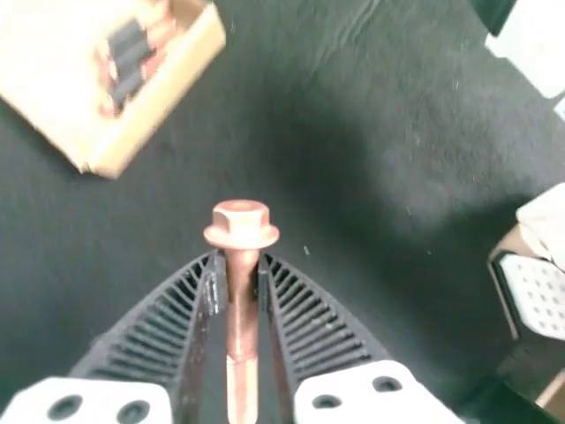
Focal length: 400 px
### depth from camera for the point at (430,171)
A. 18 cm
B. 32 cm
B. 32 cm

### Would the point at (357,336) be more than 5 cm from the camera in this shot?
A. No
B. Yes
B. Yes

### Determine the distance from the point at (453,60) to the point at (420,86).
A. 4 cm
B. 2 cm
A. 4 cm

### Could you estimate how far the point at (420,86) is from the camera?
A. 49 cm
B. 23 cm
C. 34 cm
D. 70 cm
C. 34 cm

